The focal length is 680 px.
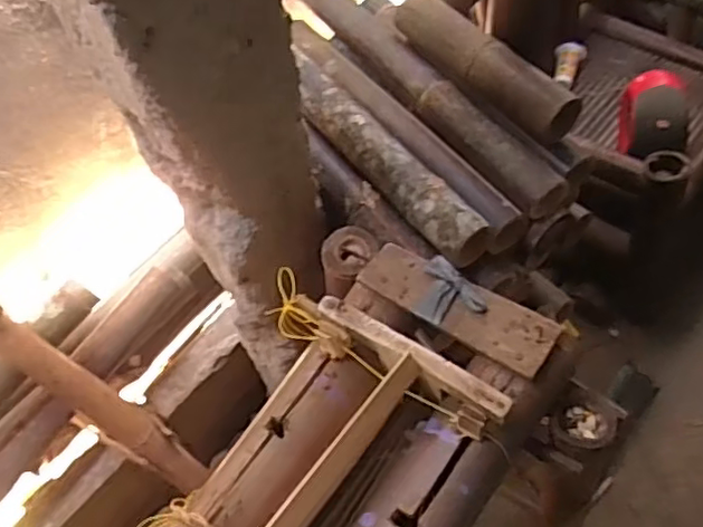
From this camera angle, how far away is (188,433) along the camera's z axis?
50.14 inches

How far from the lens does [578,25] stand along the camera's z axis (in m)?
1.607

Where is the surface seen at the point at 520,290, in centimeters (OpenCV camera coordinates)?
(30.5, 4.9, 122.1)

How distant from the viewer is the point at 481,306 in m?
0.594

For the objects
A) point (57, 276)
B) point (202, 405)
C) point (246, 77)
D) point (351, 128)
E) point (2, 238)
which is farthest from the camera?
point (57, 276)

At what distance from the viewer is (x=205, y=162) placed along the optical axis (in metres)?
0.726

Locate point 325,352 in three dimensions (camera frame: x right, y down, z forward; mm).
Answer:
(-23, 78, 601)

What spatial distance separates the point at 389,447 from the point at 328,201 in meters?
0.444

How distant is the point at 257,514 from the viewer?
552 millimetres

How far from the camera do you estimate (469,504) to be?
543 mm

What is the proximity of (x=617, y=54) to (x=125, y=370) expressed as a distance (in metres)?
1.554

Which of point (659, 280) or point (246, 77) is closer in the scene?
point (246, 77)

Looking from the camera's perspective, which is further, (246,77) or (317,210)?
(317,210)

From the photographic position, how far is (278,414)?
0.586 metres

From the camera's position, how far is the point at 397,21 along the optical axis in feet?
3.285

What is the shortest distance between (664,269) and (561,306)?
47.8cm

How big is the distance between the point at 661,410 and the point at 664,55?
2.762 feet

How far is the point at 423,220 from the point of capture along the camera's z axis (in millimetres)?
849

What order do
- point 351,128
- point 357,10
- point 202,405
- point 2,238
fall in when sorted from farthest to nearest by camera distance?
point 2,238 > point 202,405 > point 357,10 > point 351,128

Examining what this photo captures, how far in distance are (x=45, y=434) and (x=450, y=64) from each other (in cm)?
86.1

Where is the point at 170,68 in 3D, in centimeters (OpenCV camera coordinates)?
(-16.3, -17.6, 61.4)

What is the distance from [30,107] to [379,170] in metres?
0.799

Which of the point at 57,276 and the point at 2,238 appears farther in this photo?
the point at 57,276
